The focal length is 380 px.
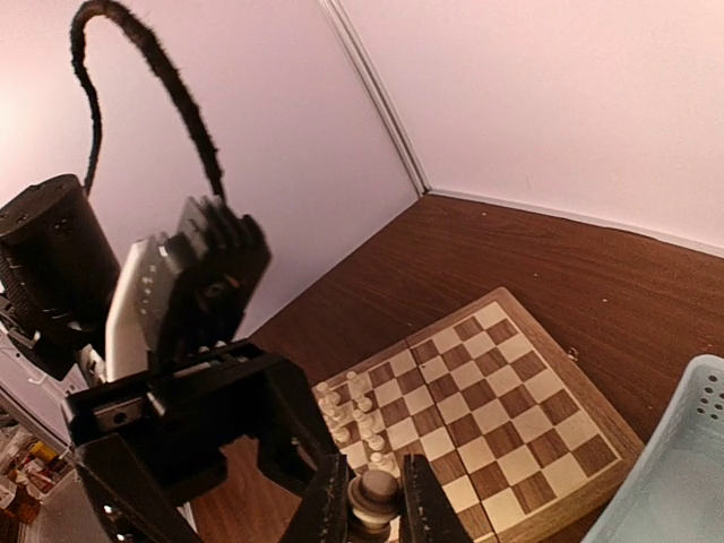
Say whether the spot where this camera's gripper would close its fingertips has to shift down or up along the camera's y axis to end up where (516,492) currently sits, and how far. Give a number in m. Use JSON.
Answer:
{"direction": "down", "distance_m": 0.133}

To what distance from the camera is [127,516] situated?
8.8 cm

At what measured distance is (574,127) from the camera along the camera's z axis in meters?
0.47

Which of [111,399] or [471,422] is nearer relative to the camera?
[111,399]

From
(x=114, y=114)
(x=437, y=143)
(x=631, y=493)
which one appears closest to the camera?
(x=631, y=493)

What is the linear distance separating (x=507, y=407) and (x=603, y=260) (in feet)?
0.84

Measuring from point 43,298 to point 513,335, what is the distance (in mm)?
418

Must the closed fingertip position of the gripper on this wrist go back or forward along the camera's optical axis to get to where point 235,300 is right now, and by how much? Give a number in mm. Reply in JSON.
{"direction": "forward", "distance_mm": 32}

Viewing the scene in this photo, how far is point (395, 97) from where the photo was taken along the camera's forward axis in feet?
2.49

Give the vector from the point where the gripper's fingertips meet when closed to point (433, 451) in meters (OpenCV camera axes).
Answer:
(0.062, 0.121, 0.244)

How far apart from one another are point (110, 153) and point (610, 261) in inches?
31.51

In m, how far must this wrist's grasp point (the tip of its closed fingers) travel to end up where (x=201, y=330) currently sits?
0.07

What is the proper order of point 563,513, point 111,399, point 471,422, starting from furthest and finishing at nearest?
1. point 471,422
2. point 563,513
3. point 111,399

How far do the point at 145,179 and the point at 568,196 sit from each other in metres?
0.72

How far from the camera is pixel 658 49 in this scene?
0.966 feet

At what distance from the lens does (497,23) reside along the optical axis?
1.477 feet

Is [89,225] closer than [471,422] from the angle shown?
Yes

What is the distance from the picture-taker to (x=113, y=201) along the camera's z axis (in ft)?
1.87

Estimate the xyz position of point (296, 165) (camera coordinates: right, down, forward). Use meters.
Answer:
(-0.140, -0.204, 0.736)

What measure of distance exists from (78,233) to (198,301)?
0.09m

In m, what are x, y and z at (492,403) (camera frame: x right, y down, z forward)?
(0.123, 0.133, 0.350)

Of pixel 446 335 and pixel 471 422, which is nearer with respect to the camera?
pixel 471 422

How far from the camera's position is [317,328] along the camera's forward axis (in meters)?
0.63

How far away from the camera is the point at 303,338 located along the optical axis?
0.62 m

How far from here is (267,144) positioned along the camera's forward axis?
2.277 feet

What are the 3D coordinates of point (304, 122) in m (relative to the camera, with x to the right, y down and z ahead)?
(-0.125, -0.290, 0.722)

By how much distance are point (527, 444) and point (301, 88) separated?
27.78 inches
